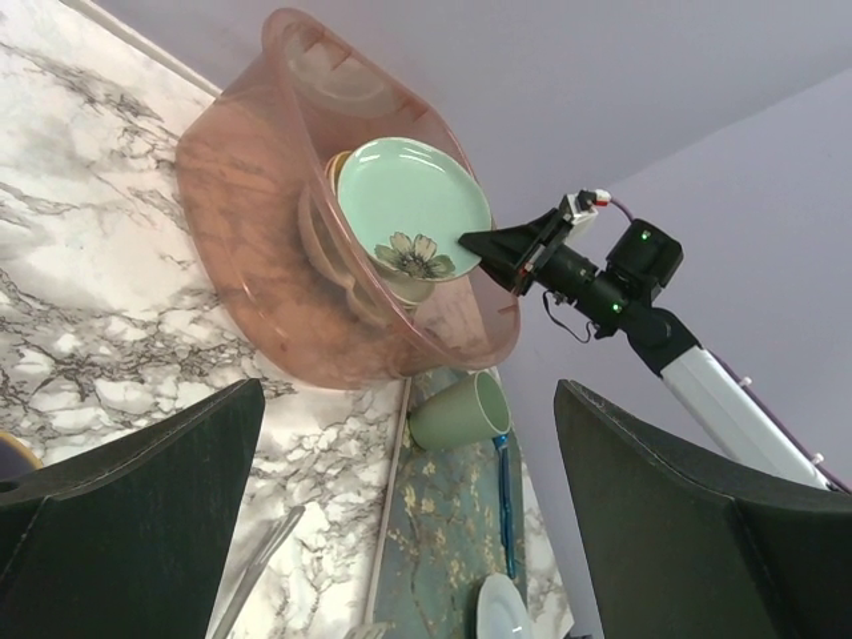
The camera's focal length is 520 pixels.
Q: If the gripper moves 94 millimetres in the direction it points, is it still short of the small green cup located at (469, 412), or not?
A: yes
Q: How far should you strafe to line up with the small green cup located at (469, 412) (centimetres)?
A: 5.1 to the right
